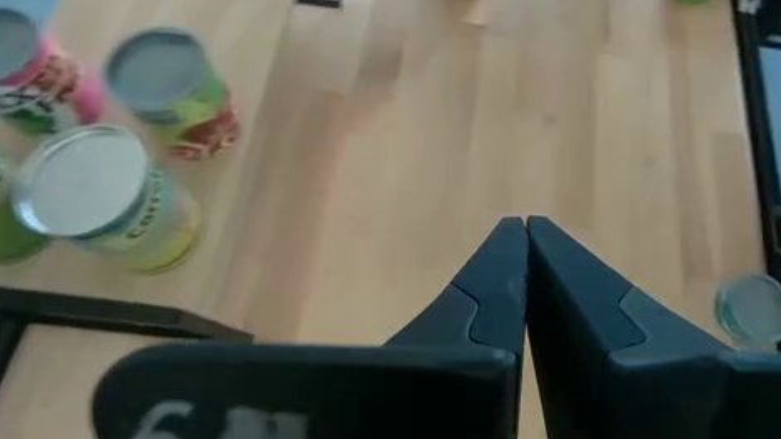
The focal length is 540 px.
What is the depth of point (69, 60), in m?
0.39
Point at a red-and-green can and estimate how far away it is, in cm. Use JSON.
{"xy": [159, 74], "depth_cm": 35.8}
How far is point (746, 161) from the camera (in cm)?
63.1
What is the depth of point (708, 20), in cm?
71.7
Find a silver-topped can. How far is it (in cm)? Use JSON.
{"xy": [95, 197], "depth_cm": 30.1}
